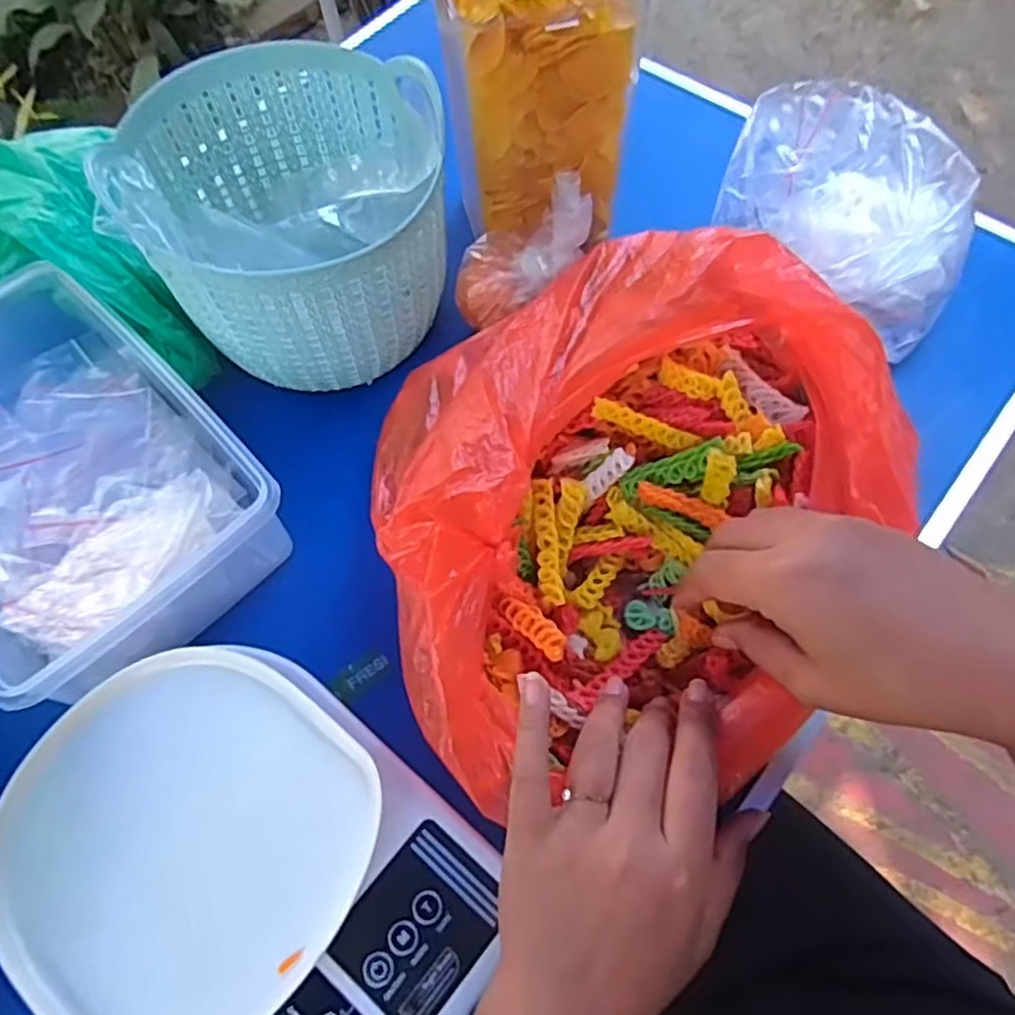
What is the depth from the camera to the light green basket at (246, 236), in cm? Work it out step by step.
Opposite edges: (96, 215), (445, 215)
True size across the line of sight ~ 20.9 cm
Size in pixels = 445 - 96 = 349 px
Focal length ~ 710 px
Depth = focal length * true size / size in pixels = 710 * 20.9 / 349 = 42.5 cm
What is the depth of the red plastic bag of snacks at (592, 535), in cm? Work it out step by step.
Opposite edges: (722, 228), (722, 798)
True size across the line of sight ~ 29.2 cm
Size in pixels = 798 - 228 = 570 px
Depth = focal length * true size / size in pixels = 710 * 29.2 / 570 = 36.4 cm
